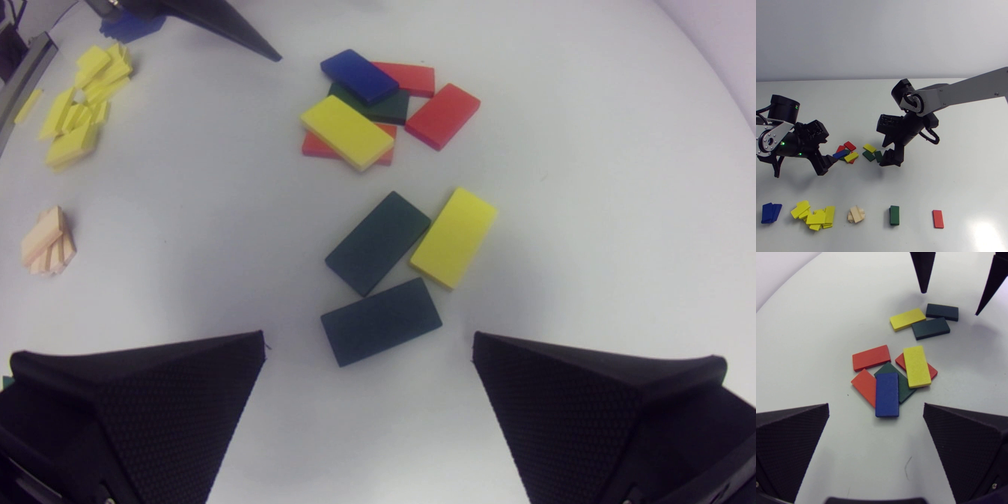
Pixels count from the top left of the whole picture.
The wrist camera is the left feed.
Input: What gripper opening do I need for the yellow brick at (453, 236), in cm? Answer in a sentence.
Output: The width of the yellow brick at (453, 236) is 2 cm.
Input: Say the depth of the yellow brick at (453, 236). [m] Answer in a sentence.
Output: Measured from the camera, the yellow brick at (453, 236) is 0.14 m away.
